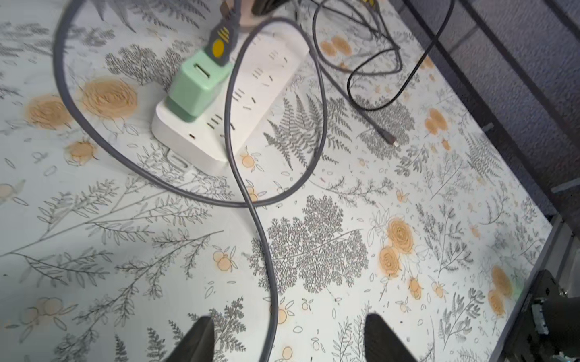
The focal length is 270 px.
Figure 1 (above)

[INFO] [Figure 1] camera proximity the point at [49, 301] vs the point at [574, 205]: The point at [49, 301].
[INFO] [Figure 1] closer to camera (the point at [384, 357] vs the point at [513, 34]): The point at [384, 357].
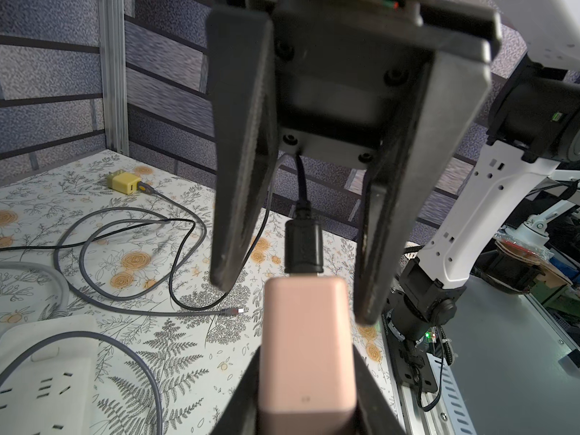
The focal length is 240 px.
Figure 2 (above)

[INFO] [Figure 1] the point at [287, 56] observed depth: 320mm.
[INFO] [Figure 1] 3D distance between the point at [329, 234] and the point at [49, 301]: 217mm.
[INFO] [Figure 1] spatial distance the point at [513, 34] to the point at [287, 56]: 526mm.
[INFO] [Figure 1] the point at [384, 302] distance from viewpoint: 274mm.
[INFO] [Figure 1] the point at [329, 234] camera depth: 277mm.
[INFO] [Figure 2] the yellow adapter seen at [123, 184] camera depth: 514mm.
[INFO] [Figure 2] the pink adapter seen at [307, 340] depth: 62mm.
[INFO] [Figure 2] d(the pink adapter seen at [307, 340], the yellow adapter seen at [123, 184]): 573mm.
